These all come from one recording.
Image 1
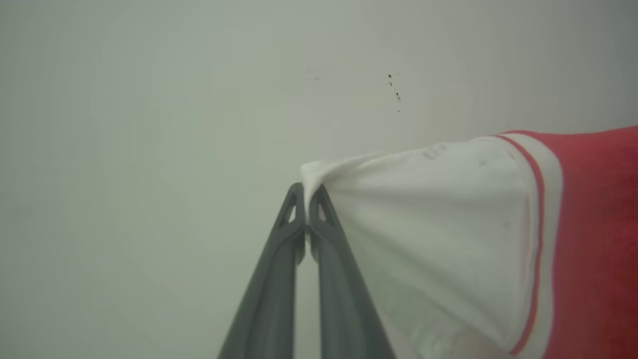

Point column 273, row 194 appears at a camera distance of 37.1 centimetres.
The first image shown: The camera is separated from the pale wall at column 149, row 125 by 39.1 centimetres.
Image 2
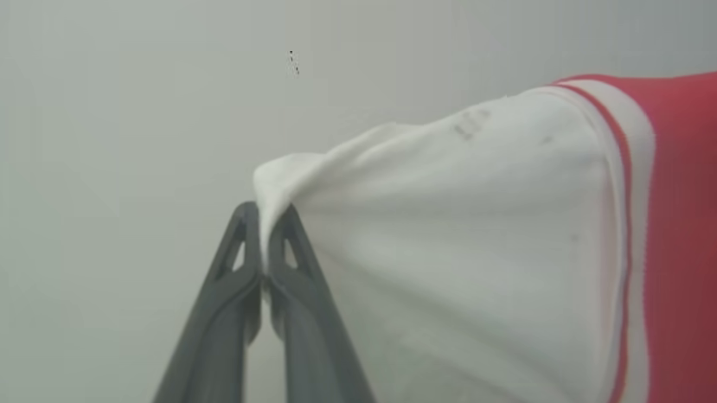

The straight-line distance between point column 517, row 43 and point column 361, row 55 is 24.3 centimetres.
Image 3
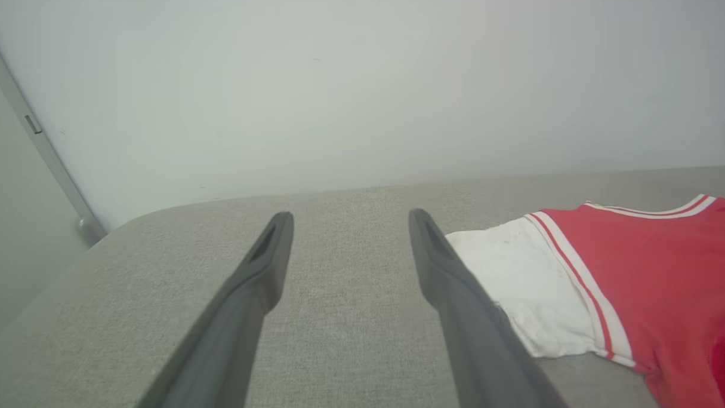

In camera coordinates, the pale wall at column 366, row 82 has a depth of 50.5 centimetres.
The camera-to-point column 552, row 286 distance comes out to 22.7 centimetres.
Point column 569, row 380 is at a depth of 17.4 centimetres.
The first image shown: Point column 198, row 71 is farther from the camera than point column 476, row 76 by 9.0 centimetres.
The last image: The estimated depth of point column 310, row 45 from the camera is 47.4 centimetres.
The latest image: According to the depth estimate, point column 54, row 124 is 52.7 centimetres from the camera.
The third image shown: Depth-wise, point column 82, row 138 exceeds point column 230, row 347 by 48.3 centimetres.
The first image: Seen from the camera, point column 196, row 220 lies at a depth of 38.8 centimetres.
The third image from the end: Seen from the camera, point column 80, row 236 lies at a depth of 36.4 centimetres.
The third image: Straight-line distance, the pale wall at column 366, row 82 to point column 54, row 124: 59.8 centimetres.
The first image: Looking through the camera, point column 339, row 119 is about 32.2 centimetres away.
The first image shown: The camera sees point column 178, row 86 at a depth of 39.7 centimetres.
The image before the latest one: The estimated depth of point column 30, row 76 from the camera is 46.5 centimetres.
